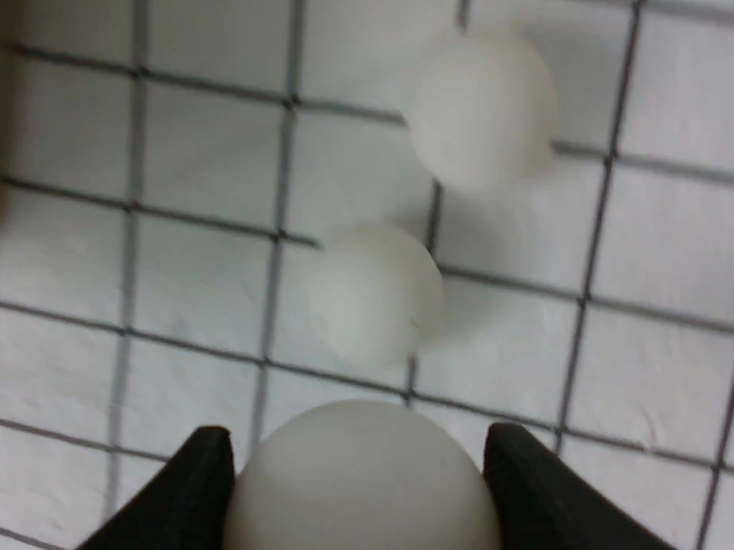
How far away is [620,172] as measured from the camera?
205 millimetres

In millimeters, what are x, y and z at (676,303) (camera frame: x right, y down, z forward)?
(87, 8, 210)

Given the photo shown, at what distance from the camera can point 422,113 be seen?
0.672 ft

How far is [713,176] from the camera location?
20.3cm

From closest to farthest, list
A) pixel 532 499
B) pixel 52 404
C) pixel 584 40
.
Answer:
pixel 532 499, pixel 584 40, pixel 52 404

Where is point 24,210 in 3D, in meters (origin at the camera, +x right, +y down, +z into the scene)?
(-0.106, -0.020, 0.221)

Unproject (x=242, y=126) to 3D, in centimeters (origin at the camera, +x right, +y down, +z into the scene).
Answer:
(-3.6, -4.3, 21.0)

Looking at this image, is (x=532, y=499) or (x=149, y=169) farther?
(x=149, y=169)

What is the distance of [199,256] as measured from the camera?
21.9 cm

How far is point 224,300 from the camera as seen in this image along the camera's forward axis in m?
0.221

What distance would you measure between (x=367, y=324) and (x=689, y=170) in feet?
0.322

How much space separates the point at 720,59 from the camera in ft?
0.644

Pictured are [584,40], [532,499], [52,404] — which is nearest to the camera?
[532,499]

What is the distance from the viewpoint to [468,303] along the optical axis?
0.215 meters

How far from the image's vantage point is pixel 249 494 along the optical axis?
9.8 centimetres

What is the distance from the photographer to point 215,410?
228 millimetres

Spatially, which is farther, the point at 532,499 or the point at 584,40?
the point at 584,40

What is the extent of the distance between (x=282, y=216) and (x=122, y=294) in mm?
57

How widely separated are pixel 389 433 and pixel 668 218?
13.6 centimetres

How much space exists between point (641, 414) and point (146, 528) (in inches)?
6.75

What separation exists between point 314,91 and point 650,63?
90mm

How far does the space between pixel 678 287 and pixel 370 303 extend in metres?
0.087
